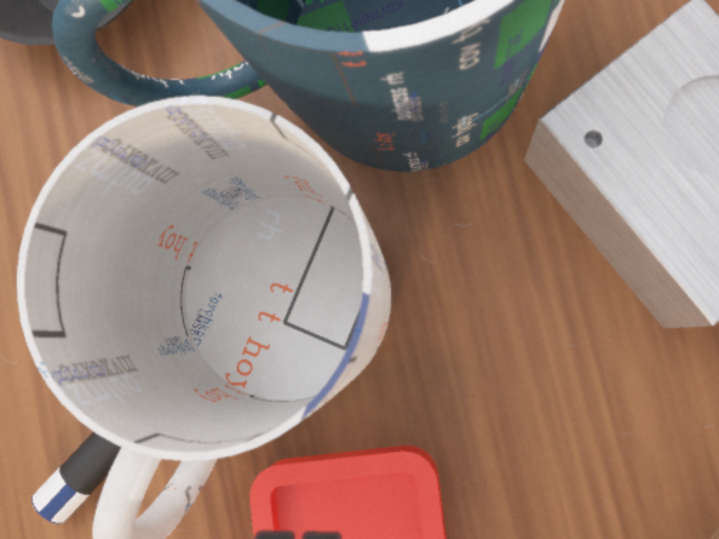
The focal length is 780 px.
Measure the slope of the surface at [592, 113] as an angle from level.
around 0°
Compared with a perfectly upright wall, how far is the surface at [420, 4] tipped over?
around 90°
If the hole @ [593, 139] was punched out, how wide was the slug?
around 0.5 cm
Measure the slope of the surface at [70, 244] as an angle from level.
around 88°
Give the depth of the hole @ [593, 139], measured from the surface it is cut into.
around 0.9 cm
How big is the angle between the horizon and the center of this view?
around 81°
